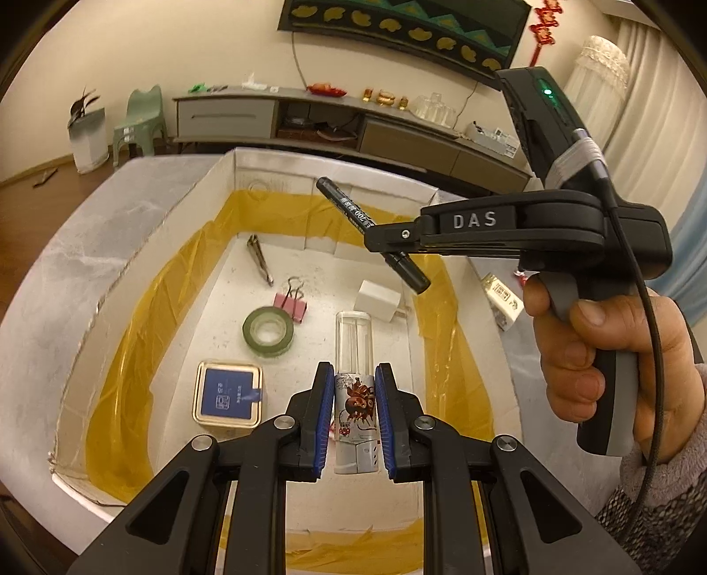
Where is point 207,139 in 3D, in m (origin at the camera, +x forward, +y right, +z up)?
(1.218, -0.850, 0.937)

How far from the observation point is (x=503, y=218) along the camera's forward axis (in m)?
0.089

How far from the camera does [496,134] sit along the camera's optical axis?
1.487 meters

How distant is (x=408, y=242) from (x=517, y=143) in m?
2.091

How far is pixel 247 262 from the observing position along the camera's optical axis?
0.981 ft

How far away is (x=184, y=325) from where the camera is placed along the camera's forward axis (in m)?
0.208

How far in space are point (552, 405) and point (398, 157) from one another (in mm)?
1551

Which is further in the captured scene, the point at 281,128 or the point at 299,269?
the point at 281,128

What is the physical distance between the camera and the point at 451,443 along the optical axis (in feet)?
0.226

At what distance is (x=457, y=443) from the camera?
0.068 meters

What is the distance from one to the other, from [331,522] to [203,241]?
0.259 m

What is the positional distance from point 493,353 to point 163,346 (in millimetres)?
233

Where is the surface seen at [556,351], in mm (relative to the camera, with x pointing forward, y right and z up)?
(109, 104, -26)

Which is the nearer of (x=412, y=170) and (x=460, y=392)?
(x=460, y=392)

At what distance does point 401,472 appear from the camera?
0.216 feet

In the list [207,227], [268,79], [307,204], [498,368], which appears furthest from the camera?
[268,79]

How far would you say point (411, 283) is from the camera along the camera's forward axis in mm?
178

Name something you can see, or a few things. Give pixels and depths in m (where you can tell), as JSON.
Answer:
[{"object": "blue tin", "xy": [229, 395], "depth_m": 0.157}, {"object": "white cardboard box", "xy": [336, 164], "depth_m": 0.247}, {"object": "marker", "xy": [349, 212], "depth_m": 0.204}, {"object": "pink binder clip", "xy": [292, 305], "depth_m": 0.262}, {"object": "green tape roll", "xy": [268, 332], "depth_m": 0.241}, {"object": "clear-topped lighter", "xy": [354, 341]}]
